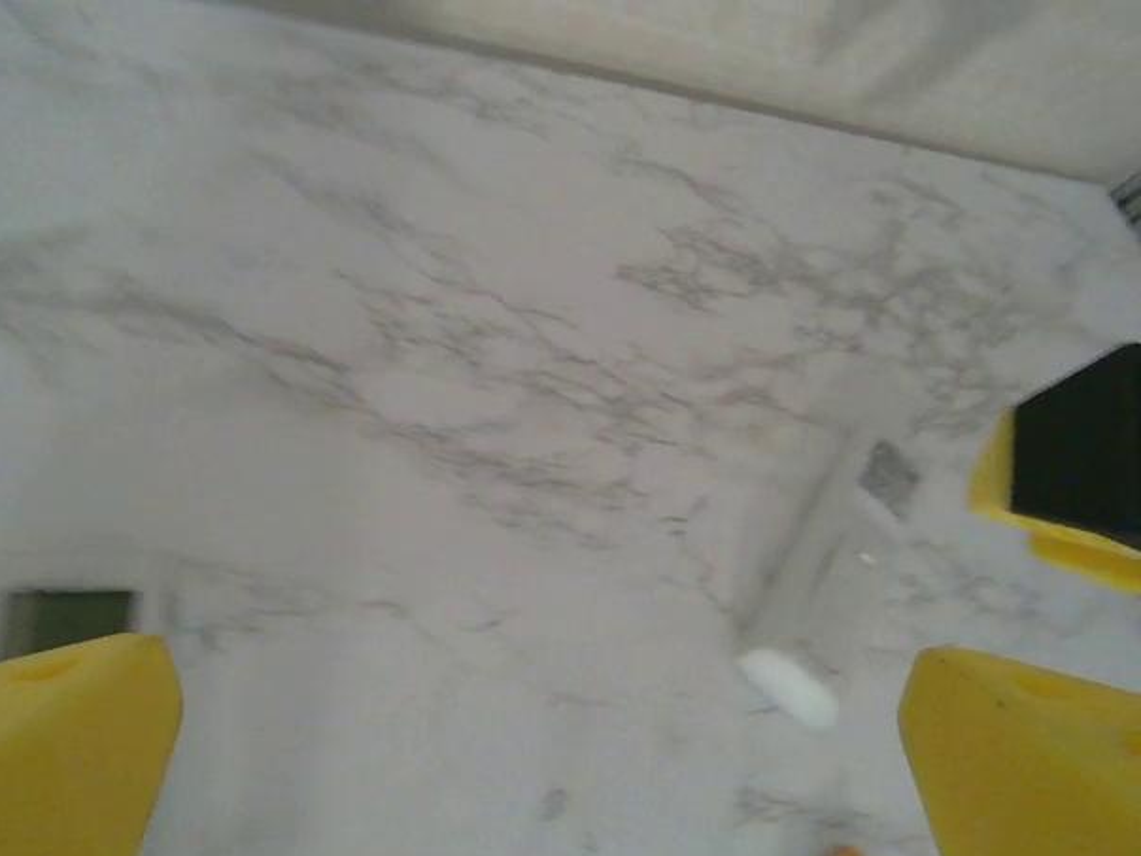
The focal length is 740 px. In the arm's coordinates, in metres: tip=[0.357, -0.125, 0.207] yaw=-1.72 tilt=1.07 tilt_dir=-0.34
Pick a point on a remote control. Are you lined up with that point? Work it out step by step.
Remote control: pixel (820, 567)
Spot straight below the gripper: (358, 800)
Error right in the picture ~ 0.198 m
Error up in the picture ~ 0.105 m
Picture right, in the arm's axes = (cos(yaw), sin(yaw)) = (cos(-1.72), sin(-1.72)) = (-0.149, -0.989)
Picture up, in the arm's axes = (-sin(yaw), cos(yaw)) = (0.989, -0.149)
Move = error right * picture right + error up * picture up = 0.198 * (-0.149, -0.989) + 0.105 * (0.989, -0.149) = (0.074, -0.211) m
Goal = tip + move = (0.357, -0.125) + (0.074, -0.211) = (0.431, -0.336) m
Distance to move = sqrt(0.074**2 + (-0.211)**2) = 0.224 m
Lined up (within 0.02 m)? 0.224 >= 0.02, so no
